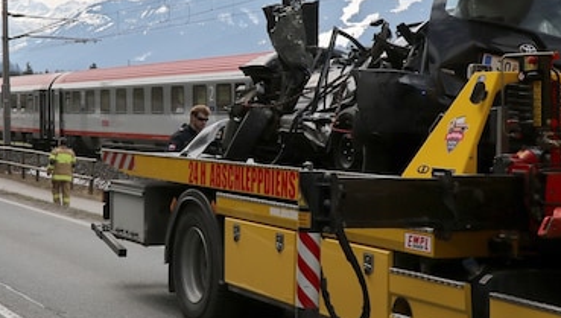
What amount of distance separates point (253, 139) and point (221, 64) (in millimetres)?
18850

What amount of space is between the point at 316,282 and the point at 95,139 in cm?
3227

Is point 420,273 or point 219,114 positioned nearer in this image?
point 420,273

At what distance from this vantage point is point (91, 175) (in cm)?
2327

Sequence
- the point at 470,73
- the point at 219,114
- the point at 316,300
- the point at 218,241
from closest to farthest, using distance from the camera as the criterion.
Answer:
the point at 316,300, the point at 470,73, the point at 218,241, the point at 219,114

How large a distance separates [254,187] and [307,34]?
94.6 inches

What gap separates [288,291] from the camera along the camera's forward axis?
7023 mm

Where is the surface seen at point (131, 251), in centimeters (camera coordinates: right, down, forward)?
(-194, 120, 1305)

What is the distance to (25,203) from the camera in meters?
19.9

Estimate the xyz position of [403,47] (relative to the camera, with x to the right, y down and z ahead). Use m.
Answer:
(0.95, -0.86, 7.81)

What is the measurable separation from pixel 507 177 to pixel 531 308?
851mm

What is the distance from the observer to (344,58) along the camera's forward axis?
8.90 meters

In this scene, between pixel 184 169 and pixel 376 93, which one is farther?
pixel 184 169

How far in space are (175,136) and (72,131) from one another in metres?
27.4

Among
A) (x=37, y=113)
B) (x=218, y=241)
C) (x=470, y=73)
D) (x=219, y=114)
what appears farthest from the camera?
(x=37, y=113)

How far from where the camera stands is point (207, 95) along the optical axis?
27.6m

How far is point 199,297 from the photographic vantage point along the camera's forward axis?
333 inches

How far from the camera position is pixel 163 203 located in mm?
9399

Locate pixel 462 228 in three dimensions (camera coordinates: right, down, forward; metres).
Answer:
(0.96, 0.37, 5.38)

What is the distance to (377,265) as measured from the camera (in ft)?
19.6

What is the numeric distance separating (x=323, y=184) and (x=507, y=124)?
1274 mm

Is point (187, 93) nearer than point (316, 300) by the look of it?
No

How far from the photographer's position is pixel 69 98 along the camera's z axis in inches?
1507
